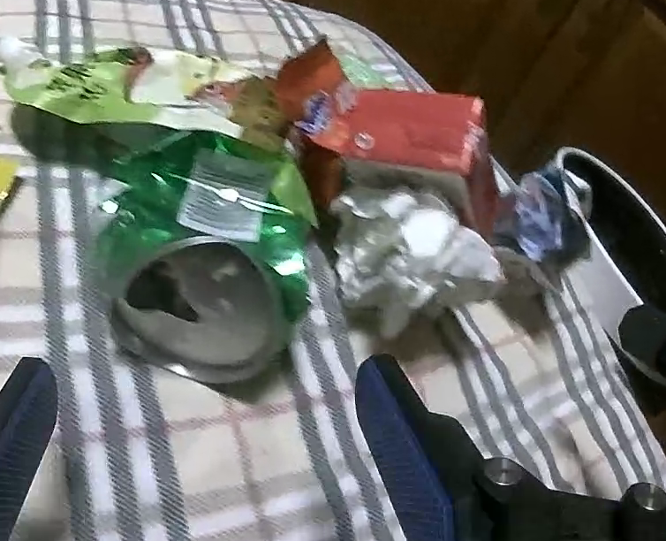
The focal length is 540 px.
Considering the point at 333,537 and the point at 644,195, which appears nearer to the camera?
the point at 333,537

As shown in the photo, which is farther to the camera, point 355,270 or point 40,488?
point 355,270

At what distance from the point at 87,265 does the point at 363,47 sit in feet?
0.894

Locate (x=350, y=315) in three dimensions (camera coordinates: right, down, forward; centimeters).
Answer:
(0.7, 1.9, 23.0)

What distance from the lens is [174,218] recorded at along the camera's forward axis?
0.166 m

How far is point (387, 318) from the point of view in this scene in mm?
211

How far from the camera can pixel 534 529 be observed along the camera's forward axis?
0.071 m

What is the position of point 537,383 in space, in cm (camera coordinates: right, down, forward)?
(10.3, 5.6, 25.4)

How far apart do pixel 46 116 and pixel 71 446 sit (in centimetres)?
15.3

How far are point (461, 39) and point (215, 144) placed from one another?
682 millimetres

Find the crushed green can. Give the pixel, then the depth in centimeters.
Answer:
[207, 274], 15.5 centimeters

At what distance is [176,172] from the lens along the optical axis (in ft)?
0.616

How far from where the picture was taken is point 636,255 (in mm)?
457

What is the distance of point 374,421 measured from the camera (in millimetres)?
110

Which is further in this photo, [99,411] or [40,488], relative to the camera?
[99,411]

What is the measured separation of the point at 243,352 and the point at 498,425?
0.412ft

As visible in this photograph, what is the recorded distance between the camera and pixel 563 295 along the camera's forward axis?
29.4cm

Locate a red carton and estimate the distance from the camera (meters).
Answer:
(400, 140), 0.194 meters

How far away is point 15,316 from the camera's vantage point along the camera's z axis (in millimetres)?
158
